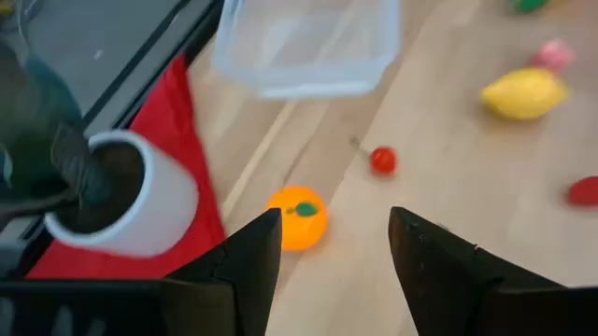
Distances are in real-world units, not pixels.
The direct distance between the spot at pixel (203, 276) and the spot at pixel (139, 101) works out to thirteen inches.
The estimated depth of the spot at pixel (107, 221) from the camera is nine inches.
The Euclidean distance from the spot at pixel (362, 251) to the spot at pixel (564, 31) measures twelve inches.
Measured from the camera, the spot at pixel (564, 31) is twelve inches away.
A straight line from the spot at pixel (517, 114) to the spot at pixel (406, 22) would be six inches long.
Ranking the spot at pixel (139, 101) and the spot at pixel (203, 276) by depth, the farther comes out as the spot at pixel (139, 101).
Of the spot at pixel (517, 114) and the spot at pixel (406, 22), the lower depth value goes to the spot at pixel (517, 114).
